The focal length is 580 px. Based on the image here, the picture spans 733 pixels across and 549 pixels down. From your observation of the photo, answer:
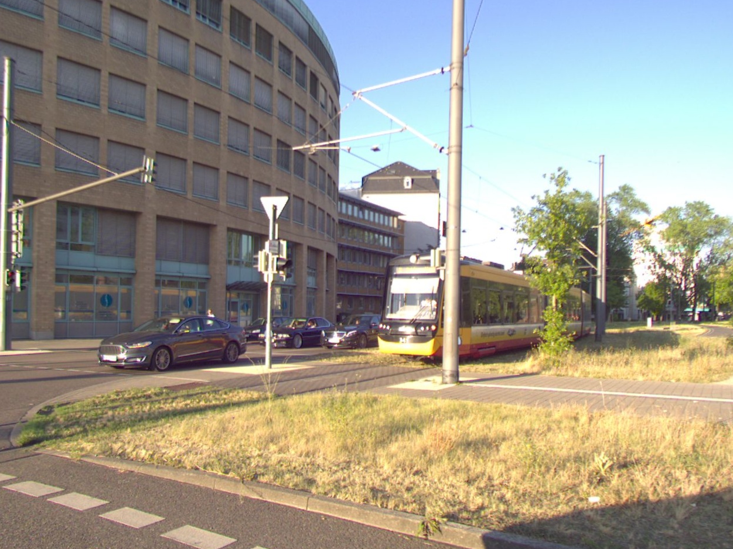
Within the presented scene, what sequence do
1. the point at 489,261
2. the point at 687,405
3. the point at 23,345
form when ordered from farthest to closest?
1. the point at 23,345
2. the point at 489,261
3. the point at 687,405

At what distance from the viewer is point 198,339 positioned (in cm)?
1565

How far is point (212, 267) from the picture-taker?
36.6 m

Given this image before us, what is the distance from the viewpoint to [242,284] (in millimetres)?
39700

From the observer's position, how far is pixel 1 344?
73.6ft

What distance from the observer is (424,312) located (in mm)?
17818

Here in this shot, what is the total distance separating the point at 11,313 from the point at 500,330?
19.2 metres

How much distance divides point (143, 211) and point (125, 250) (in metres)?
2.33

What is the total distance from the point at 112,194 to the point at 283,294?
62.3 ft

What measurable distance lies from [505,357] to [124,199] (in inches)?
847

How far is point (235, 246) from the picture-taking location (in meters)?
43.0

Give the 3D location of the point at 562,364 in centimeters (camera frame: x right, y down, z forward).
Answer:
(514, 233, 1565)

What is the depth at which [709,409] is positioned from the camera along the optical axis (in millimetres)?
8497

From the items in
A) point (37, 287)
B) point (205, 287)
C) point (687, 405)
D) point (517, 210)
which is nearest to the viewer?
point (687, 405)

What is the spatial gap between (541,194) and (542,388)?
321 inches

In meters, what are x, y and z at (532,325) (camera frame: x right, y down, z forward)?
(7.12, 2.16, 25.61)

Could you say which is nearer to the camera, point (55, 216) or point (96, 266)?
point (55, 216)

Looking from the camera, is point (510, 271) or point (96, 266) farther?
point (96, 266)

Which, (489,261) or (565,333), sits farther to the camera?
(489,261)

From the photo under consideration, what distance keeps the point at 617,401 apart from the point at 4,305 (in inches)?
893

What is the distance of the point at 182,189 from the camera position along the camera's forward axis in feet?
113

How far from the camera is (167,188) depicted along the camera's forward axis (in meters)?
33.5

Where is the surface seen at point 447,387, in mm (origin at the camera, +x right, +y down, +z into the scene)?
(1549, 2125, 11365)
